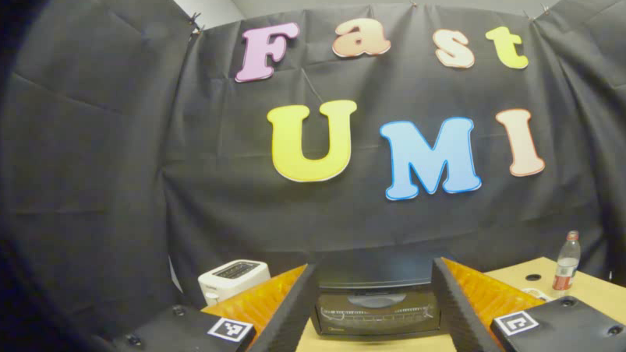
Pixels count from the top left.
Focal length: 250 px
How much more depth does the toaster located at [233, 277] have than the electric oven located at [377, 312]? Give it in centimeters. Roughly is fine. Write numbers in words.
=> fifteen centimetres
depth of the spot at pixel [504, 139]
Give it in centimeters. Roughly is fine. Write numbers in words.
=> seventy-seven centimetres
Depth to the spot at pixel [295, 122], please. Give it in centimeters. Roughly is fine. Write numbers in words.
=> ninety-six centimetres
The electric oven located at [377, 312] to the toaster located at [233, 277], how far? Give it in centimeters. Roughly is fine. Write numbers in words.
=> thirty-eight centimetres
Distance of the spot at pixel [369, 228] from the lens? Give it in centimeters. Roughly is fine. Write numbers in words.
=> eighty-six centimetres
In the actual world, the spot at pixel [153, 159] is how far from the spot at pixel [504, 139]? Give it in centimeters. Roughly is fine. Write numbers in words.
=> one hundred forty-six centimetres
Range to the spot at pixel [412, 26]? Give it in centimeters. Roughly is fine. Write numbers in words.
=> ninety-six centimetres
